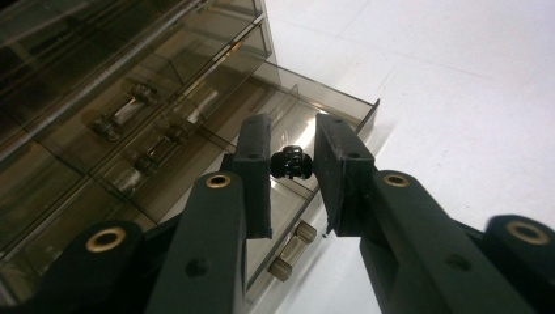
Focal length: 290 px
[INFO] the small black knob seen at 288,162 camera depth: 0.103 metres
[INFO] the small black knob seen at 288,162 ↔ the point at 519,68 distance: 0.239 metres
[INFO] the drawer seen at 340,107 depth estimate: 0.215 metres
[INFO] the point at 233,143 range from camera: 0.226 metres
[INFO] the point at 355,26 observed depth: 0.286 metres
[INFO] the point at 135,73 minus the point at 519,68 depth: -0.085 metres
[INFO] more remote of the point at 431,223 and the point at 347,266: The point at 347,266
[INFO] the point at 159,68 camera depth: 0.152 metres
